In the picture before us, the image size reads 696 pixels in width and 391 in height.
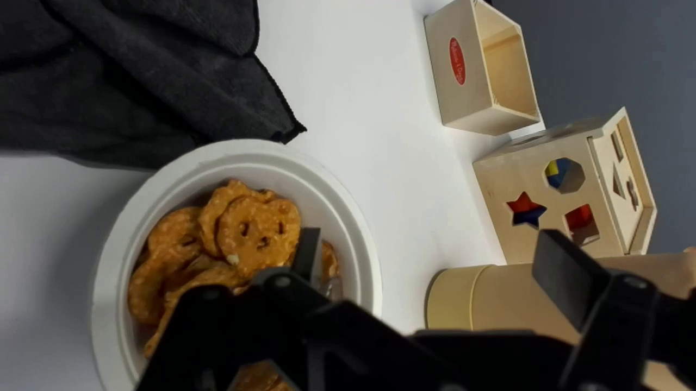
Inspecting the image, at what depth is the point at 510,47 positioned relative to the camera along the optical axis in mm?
521

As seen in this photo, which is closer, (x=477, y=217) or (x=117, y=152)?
(x=117, y=152)

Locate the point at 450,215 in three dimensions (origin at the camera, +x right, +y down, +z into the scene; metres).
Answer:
(0.107, 0.021, 0.428)

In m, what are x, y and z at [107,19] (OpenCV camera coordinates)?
(-0.115, -0.084, 0.190)

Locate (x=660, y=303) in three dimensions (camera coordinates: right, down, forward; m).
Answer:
(0.086, 0.030, 0.111)

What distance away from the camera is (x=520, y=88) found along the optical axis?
20.24 inches

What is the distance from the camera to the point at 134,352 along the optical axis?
6.49 inches

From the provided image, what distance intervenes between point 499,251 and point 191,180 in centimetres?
40.2

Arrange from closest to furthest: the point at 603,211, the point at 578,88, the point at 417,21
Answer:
1. the point at 603,211
2. the point at 417,21
3. the point at 578,88

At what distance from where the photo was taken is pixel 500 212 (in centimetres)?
47.7

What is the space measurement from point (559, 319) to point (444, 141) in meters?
0.226

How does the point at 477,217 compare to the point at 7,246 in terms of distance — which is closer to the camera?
the point at 7,246

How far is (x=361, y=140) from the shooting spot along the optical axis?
0.354 meters

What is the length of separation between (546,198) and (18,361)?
451 mm

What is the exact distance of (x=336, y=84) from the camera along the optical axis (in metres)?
0.344

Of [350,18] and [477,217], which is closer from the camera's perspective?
[350,18]

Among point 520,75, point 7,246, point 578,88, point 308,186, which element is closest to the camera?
point 7,246

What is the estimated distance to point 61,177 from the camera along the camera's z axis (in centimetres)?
19.5

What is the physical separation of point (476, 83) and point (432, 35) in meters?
0.087

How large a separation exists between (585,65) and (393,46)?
1119 millimetres

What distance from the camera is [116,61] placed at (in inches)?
7.63

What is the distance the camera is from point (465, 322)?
1.087 ft

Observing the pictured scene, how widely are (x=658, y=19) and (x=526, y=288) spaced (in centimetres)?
119.9
